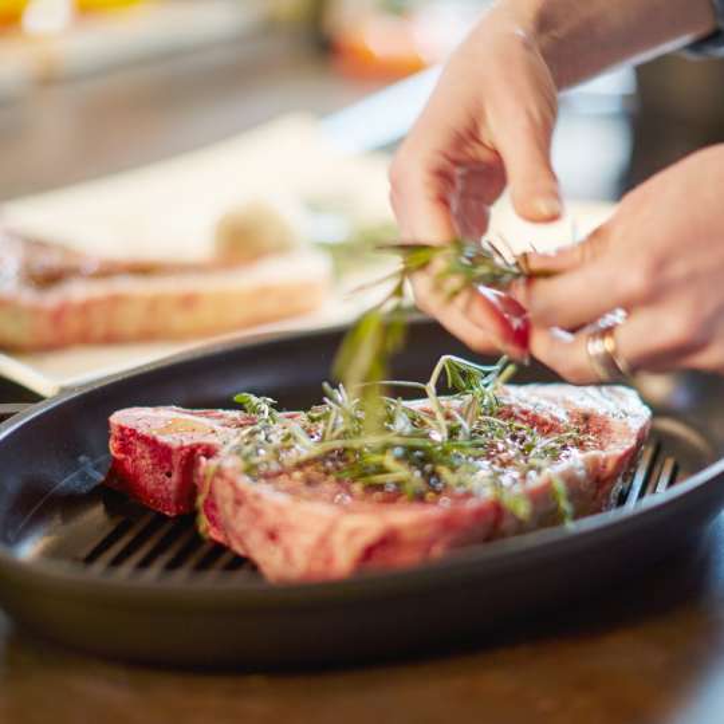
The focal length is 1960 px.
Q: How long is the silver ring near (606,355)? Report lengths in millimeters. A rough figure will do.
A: 20 mm
